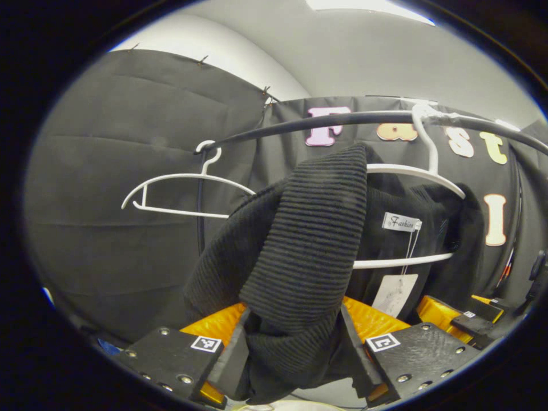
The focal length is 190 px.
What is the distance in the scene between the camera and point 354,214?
0.287 ft

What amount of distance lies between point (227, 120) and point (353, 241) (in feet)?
3.693

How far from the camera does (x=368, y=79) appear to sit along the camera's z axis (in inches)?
69.27

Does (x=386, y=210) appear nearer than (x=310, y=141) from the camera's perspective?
Yes

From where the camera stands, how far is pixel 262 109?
1.204 m

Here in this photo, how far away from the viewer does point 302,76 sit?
6.910 feet

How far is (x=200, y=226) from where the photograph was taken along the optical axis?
428mm

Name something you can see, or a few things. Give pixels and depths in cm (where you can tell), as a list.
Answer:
- white plastic hanger (412, 170)
- black ribbed knit garment (305, 240): 8.8 cm
- thin black post (200, 211): 42.2 cm
- black curved rail (327, 121): 22.2 cm
- grey ceiling (384, 63)
- black cloth wall (116, 170)

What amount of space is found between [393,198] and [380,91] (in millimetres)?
3085

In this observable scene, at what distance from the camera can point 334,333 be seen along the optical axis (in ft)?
0.276

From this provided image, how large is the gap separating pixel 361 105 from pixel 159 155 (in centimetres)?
122.5

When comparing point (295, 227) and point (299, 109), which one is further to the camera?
point (299, 109)

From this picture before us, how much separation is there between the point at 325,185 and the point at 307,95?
3087mm

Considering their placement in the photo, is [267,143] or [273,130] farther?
[267,143]

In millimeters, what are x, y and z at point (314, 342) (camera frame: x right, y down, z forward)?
(21, 94, 78)

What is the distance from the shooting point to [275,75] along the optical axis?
168.2 cm

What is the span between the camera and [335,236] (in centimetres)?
8.5

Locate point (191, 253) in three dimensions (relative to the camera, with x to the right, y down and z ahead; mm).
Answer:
(-422, 268, 826)
